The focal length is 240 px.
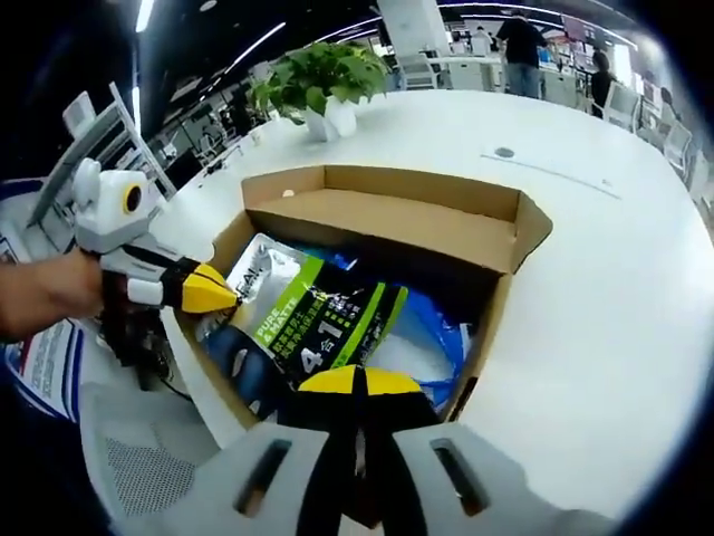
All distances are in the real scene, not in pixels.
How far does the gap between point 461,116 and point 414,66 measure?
281.6 centimetres

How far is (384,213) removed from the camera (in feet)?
0.768

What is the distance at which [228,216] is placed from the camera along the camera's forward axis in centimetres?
51.0

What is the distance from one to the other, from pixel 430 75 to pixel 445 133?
2857 millimetres

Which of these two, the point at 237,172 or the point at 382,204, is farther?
the point at 237,172

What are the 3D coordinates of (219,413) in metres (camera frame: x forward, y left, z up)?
(0.198, 0.162, -0.175)

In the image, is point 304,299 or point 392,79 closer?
point 304,299

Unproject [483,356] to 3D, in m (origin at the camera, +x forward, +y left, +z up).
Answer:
(0.095, -0.061, -0.045)

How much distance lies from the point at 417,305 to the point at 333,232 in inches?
3.56

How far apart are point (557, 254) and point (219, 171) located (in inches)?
48.53

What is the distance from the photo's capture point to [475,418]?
0.451 feet

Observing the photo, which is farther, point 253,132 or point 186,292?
point 253,132

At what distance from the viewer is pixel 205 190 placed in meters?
0.802

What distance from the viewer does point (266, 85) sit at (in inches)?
17.93

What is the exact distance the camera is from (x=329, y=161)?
50.4 cm

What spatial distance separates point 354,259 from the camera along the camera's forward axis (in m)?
0.195

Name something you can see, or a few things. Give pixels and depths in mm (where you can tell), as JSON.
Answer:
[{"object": "blue-and-white EDI wipes pack", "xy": [430, 335]}, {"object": "potted plant", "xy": [318, 78], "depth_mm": 428}, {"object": "open cardboard shoe box", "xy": [391, 218]}, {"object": "green-and-black pouch", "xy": [324, 324], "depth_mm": 145}, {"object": "silver pouch", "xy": [259, 279], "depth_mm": 182}, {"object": "wide white table", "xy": [602, 257]}]

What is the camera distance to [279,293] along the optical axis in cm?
16.9
